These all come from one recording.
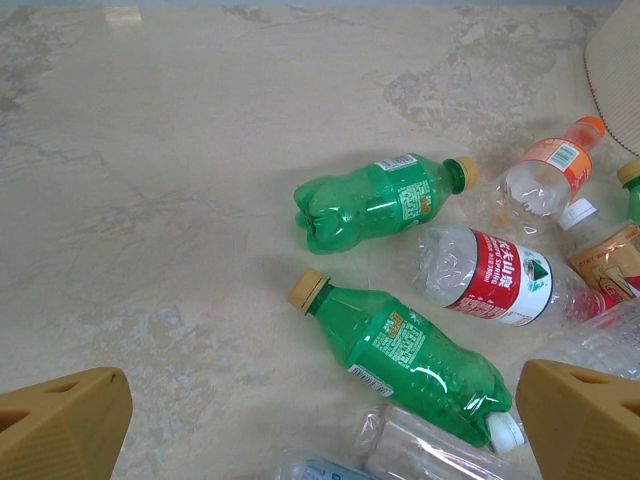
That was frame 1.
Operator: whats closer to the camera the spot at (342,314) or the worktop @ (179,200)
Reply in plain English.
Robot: The spot at (342,314), it seems.
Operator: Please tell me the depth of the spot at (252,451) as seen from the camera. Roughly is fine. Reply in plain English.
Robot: The spot at (252,451) sits about 26 cm away.
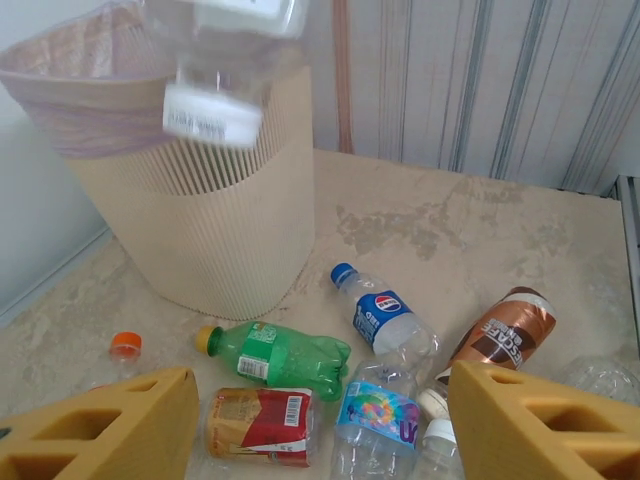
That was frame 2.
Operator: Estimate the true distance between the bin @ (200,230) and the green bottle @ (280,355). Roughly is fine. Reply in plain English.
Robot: Approximately 14 cm.
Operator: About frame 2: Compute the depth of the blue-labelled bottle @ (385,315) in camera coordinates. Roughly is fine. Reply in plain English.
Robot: Roughly 40 cm.
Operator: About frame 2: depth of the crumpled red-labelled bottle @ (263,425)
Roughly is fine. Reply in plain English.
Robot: It's 32 cm away.
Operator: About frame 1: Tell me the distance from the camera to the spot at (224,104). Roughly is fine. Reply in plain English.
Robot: 38 cm.
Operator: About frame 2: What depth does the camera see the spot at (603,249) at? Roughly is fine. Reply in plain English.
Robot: That's 51 cm.
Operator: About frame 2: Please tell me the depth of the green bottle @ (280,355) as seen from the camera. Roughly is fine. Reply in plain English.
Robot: Approximately 37 cm.
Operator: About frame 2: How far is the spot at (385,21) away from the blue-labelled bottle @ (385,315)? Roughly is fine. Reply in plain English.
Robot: Close to 49 cm.
